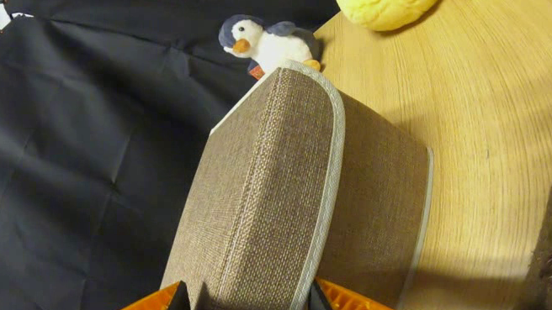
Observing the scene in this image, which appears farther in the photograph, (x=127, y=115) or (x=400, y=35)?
(x=127, y=115)

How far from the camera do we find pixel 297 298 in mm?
127

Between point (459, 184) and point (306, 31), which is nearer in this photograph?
point (459, 184)

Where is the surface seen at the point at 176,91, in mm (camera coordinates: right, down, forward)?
(-376, -284, 987)

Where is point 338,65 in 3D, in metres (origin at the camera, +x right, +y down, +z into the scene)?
(0.123, -0.196, 0.497)

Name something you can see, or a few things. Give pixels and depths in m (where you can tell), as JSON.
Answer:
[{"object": "storage box", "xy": [381, 195], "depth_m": 0.196}, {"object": "wooden table", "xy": [499, 86]}, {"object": "penguin toy", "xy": [268, 44], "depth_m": 0.531}]

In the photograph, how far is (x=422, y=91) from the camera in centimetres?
29.5

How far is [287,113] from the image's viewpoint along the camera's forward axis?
0.15m

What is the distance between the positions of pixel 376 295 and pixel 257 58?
1.804 feet

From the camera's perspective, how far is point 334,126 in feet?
0.53

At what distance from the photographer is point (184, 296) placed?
0.407 ft

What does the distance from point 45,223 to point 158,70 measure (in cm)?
78.1

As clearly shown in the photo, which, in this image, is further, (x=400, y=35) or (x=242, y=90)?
(x=242, y=90)

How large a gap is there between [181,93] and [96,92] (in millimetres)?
343

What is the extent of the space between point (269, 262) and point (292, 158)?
0.204 feet

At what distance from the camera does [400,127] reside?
1.037 feet

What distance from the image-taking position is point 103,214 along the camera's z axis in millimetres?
785

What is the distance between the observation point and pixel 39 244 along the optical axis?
0.63m
